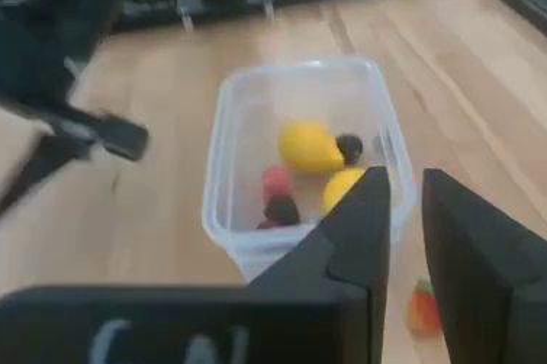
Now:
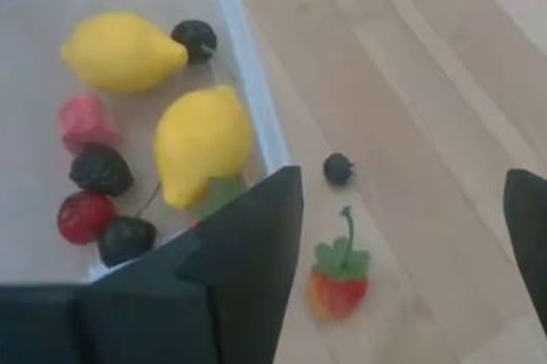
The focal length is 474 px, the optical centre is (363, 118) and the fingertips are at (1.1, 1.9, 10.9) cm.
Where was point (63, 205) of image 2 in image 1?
[258, 226]
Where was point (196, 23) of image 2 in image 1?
[353, 136]
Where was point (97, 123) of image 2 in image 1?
[285, 182]
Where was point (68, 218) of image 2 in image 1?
[261, 229]
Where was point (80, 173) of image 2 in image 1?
[271, 208]
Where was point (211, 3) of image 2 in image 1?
[361, 128]
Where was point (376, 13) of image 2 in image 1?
[475, 147]
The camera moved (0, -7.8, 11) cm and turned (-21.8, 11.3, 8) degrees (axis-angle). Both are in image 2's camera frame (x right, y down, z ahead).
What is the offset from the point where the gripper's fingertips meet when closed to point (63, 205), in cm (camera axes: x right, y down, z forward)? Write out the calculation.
Same point in image 1: (258, 226)
Lens distortion: small
Corrected for the turn = (258, 226) rotated by (21.8, -11.3, -8) degrees = (161, 65)
Parallax in y = 65 − 205 = -140 px
Pixels from centre = 65 − 118 = -53 px
Depth = (focal length × move down − pixels from centre × move ahead) / parallax = (474 × (-7.8) − (-53) × 11) / (-140) = (-3697.2 − (-583)) / (-140) = -3114.2 / (-140) = 22.2 cm
Right of the camera ≈ -14.2 cm
Down from the camera ≈ 4.1 cm
Offset = (right, down, depth) − fingertips = (-14.2, 4.1, 22.2) − (1.1, 1.9, 10.9) = (-15.3, 2.2, 11.3) cm
Between the fingers? no
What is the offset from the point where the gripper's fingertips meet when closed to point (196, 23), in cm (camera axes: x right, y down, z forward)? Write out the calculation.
Same point in image 1: (353, 136)
Lens distortion: small
Corrected for the turn = (353, 136) rotated by (21.8, -11.3, -8) degrees = (243, -45)
Parallax in y = -45 − 23 = -68 px
Pixels from centre = -45 − 118 = -163 px
Depth = (focal length × move down − pixels from centre × move ahead) / parallax = (474 × (-7.8) − (-163) × 11) / (-68) = (-3697.2 − (-1793)) / (-68) = -1904.2 / (-68) = 28.0 cm
Right of the camera = (x − centre x) × depth / focal length = (196 − 363) × 28.0 / 474 = -9.9 cm
Down from the camera = (y − centre y) × depth / focal length = (23 − 118) × 28.0 / 474 = -5.6 cm
Offset = (right, down, depth) − fingertips = (-9.9, -5.6, 28.0) − (1.1, 1.9, 10.9) = (-11.0, -7.5, 17.1) cm
Between the fingers? no
